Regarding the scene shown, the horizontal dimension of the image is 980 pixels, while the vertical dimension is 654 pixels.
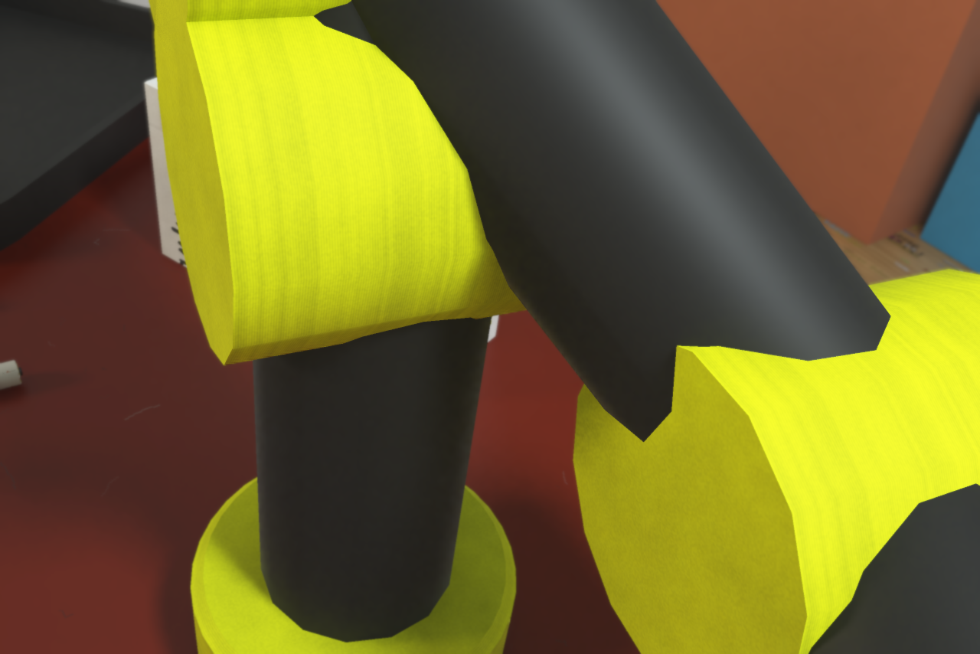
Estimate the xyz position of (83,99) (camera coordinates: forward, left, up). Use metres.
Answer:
(0.603, 0.250, 0.140)

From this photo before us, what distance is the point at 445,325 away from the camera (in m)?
0.23

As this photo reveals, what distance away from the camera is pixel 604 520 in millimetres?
231

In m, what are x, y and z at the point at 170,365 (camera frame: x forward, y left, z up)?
(0.435, 0.142, -0.017)

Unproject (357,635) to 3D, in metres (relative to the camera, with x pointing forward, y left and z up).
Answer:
(0.299, 0.040, -0.094)

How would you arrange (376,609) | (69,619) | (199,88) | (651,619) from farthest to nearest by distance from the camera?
(69,619) > (376,609) > (651,619) > (199,88)

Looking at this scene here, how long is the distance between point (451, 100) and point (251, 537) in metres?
0.19

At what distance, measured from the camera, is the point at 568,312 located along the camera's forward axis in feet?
0.66

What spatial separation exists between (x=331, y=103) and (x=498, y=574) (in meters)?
0.19

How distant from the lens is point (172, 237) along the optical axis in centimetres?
48.4

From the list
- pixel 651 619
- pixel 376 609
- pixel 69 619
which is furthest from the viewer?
pixel 69 619

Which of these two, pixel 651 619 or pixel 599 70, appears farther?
pixel 651 619

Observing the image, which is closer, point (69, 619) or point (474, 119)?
point (474, 119)

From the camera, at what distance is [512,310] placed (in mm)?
240

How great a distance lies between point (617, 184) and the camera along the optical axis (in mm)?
186

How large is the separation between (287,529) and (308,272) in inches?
4.45

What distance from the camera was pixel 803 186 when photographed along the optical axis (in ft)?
7.03

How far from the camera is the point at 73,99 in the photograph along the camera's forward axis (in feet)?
1.98

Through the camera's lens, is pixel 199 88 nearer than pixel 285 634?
Yes

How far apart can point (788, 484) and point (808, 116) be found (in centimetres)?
206.2

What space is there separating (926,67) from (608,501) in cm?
186.9

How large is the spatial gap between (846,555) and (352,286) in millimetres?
106

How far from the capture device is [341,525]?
10.49 inches
